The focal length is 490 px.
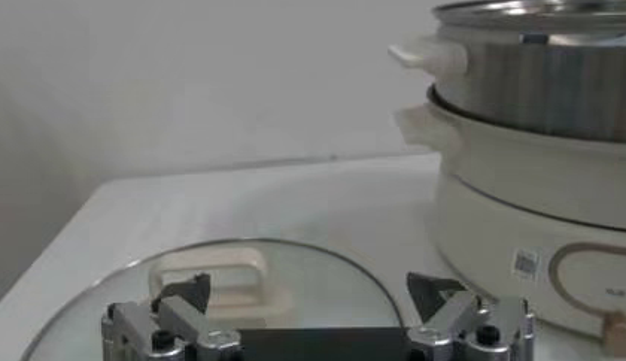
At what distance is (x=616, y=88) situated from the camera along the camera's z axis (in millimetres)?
280

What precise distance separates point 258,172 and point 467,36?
1.354 feet

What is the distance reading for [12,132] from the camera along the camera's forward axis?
2.209 ft

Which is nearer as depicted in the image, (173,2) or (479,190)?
(479,190)

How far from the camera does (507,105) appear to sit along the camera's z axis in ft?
1.078

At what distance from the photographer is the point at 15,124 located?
2.198ft

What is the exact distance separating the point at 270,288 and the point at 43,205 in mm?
514

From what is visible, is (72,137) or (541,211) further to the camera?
(72,137)

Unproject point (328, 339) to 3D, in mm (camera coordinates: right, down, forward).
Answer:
(5, 54, 170)

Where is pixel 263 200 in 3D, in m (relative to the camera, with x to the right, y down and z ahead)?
(-0.063, 0.025, 0.606)

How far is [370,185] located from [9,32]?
0.521 metres

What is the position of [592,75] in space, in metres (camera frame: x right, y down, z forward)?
(0.158, -0.060, 0.284)

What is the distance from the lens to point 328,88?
27.00 inches

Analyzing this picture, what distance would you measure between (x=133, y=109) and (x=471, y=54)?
0.493 meters

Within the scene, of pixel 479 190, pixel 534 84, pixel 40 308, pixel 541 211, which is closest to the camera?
pixel 534 84

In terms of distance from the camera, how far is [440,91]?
40.5cm

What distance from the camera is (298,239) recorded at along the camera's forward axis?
513 millimetres

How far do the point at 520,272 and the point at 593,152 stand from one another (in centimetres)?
10.2

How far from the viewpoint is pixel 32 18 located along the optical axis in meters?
0.620

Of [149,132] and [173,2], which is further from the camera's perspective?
[149,132]

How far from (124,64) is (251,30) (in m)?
0.180

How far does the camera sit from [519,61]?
1.023 ft

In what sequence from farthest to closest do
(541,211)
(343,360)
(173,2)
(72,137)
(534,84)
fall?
(72,137) → (173,2) → (541,211) → (534,84) → (343,360)
